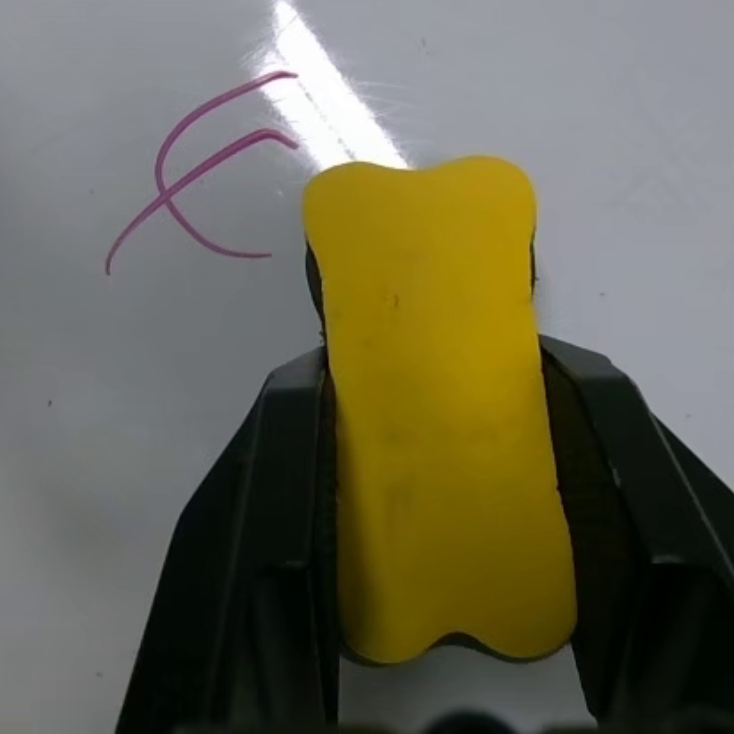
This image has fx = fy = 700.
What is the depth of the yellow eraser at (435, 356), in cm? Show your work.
Real size ≈ 6.0 cm
Edges: (418, 169), (461, 634)
Size in pixels = √((461 − 418)² + (634 − 169)²) = 467 px
Distance from the camera = focal length × real size / size in pixels = 700 × 6.0 / 467 = 9.0 cm
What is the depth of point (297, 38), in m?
0.136
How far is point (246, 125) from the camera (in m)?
0.133
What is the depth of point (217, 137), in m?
0.133
